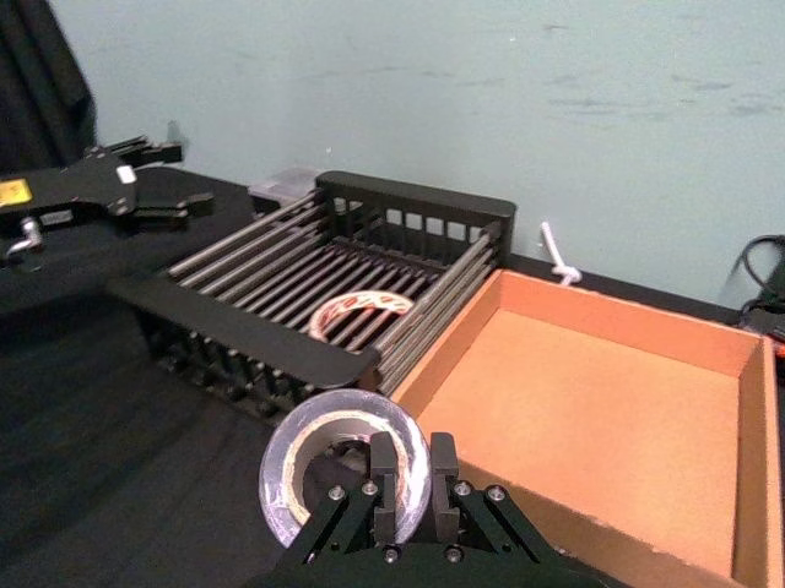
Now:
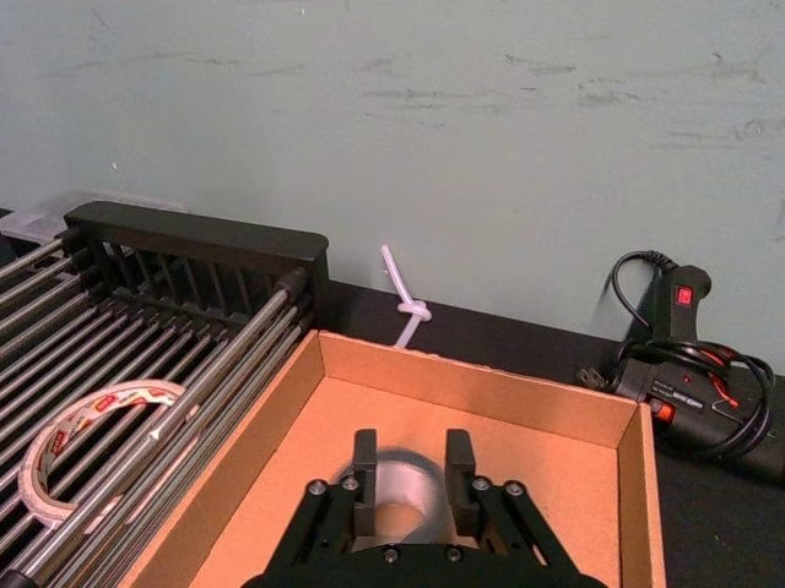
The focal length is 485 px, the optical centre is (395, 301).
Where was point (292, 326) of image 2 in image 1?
[485, 264]
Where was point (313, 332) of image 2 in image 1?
[499, 271]
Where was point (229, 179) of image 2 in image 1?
[423, 164]
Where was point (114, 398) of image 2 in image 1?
[356, 300]
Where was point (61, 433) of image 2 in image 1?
[325, 316]
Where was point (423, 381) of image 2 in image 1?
[581, 315]
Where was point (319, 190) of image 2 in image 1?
[497, 175]
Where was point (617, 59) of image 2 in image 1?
[768, 78]
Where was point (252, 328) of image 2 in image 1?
[470, 254]
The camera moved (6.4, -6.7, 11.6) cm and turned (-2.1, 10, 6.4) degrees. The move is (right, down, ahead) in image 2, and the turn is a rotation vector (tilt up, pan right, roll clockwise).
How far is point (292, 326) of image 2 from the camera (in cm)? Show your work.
Match in image 1: (485, 264)
Lens distortion: small
Corrected for the turn = (485, 264) rotated by (2.1, -10, -6.4) degrees = (394, 242)
Shift in x = 394 - 292 = 102 px
Pixels from centre = 394 - 395 = -1 px
Depth = (focal length × move right - pixels from centre × move ahead) / shift = (485 × 6.4 - (-1) × 11.6) / 102 = (3104 - (-11.6)) / 102 = 3115.6 / 102 = 30.5 cm
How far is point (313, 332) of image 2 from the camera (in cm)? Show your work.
Match in image 1: (499, 271)
Lens distortion: small
Corrected for the turn = (499, 271) rotated by (2.1, -10, -6.4) degrees = (408, 247)
Shift in x = 408 - 313 = 95 px
Pixels from centre = 408 - 395 = 13 px
Depth = (focal length × move right - pixels from centre × move ahead) / shift = (485 × 6.4 - 13 × 11.6) / 95 = (3104 - 150.8) / 95 = 2953.2 / 95 = 31.1 cm
